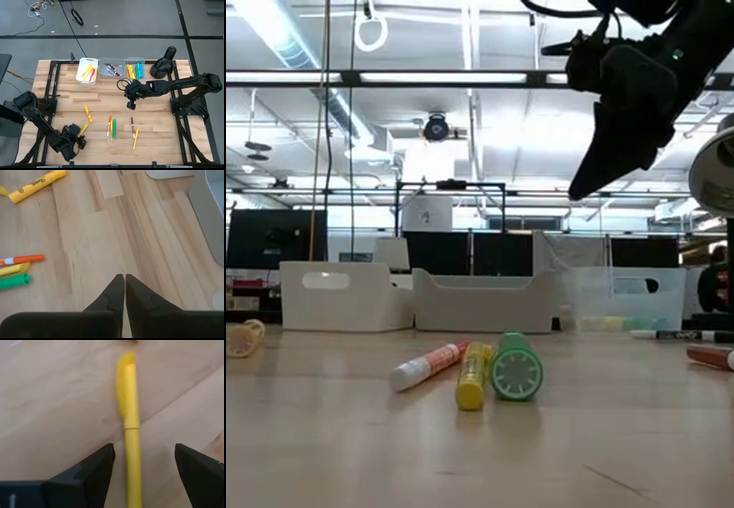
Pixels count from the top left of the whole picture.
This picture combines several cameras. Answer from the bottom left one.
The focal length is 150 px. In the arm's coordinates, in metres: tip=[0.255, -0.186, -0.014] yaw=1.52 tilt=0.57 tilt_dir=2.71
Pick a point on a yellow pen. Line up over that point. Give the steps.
Yellow pen: at (129, 420)
Where the gripper would land: (145, 451)
Offset right in the picture ≈ -0.013 m
Offset up in the picture ≈ 0.021 m
Picture right, in the arm's axes = (cos(yaw), sin(yaw)) = (cos(1.52), sin(1.52)) = (0.051, 0.999)
Picture up, in the arm's axes = (-sin(yaw), cos(yaw)) = (-0.999, 0.051)
Move = offset right × picture right + offset up × picture up = -0.013 × (0.051, 0.999) + 0.021 × (-0.999, 0.051) = (-0.022, -0.012) m
Target = tip + move = (0.255, -0.186) + (-0.022, -0.012) = (0.233, -0.198) m
Length of the move = √((-0.022)² + (-0.012)²) = 0.025 m
Lined up to begin with (within 0.02 m)? 0.025 ≥ 0.02, so no
